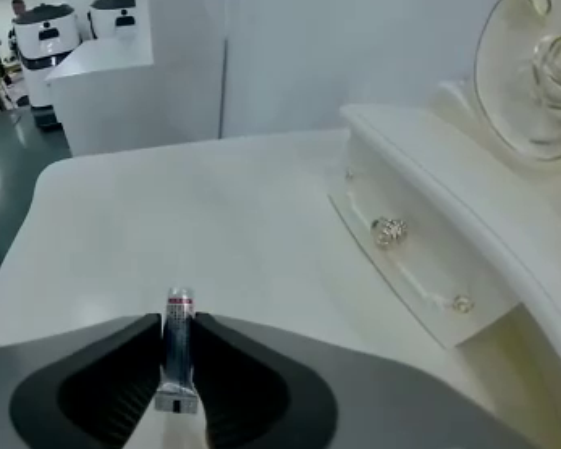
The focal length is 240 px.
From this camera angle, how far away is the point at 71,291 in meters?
0.121

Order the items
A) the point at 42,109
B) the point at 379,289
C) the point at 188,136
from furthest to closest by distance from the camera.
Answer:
1. the point at 42,109
2. the point at 188,136
3. the point at 379,289

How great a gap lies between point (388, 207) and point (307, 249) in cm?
6.8

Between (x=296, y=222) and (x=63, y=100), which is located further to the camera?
(x=63, y=100)

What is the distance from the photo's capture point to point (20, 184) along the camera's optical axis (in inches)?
38.55

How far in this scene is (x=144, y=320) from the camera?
0.091 meters

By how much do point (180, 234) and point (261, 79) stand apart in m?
0.548

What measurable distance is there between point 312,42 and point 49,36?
2.046 meters

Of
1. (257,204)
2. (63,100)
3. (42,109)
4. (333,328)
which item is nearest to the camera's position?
(333,328)

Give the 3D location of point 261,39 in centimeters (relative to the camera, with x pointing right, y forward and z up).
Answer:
(-1.5, 51.5, 45.0)

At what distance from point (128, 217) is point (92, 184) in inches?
2.61

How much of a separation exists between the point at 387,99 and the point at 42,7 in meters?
2.369

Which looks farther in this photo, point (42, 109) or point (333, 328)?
point (42, 109)

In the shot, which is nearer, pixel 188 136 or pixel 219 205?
pixel 219 205

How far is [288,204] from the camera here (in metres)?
0.238

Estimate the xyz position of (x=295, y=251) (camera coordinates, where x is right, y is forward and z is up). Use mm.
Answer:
(12, 201, -21)

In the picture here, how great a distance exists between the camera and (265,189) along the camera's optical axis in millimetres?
245

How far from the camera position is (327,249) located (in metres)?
0.212

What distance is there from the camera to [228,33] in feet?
2.077

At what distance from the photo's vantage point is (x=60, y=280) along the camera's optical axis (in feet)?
0.400

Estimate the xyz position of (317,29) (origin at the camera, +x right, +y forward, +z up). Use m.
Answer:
(0.092, 0.375, 0.334)

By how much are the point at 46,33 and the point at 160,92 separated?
1580 mm

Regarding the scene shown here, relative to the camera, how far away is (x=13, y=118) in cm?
140.8
